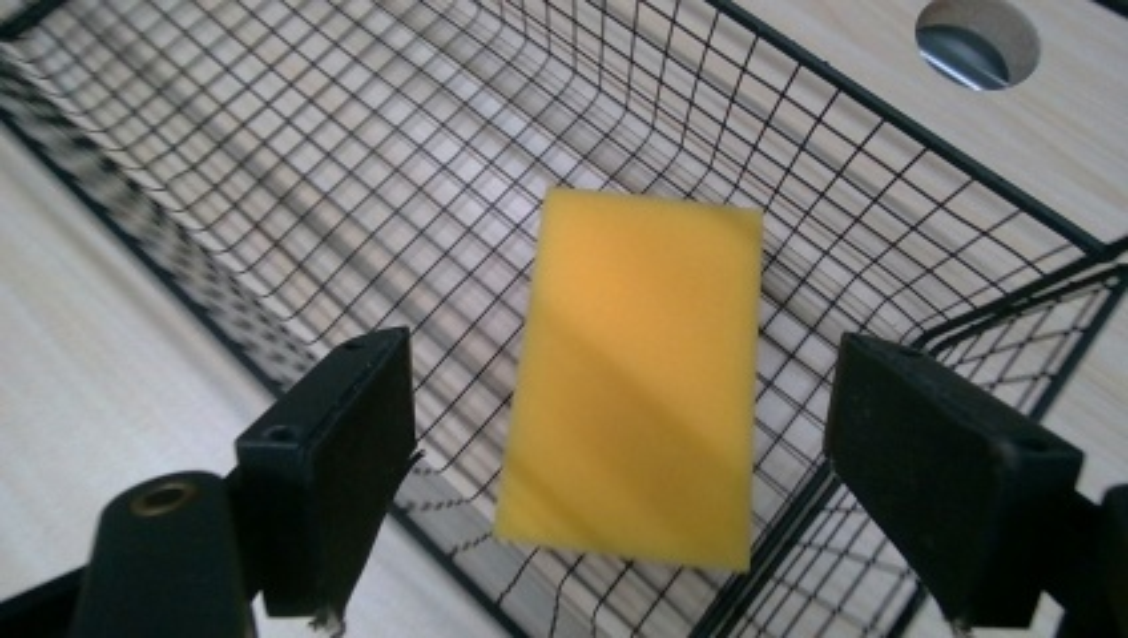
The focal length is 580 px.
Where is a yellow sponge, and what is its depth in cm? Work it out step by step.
Pixel: (629, 447)
Edges: (620, 553), (664, 200)
Span in the image = √((664 − 620)² + (553 − 200)²) = 356 px
Real span ≈ 10.6 cm
Depth = focal length × real span ÷ span in the image = 580 × 10.6 ÷ 356 = 17.3 cm
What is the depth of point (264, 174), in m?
0.229
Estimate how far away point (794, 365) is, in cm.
20.3
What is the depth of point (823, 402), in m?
0.200
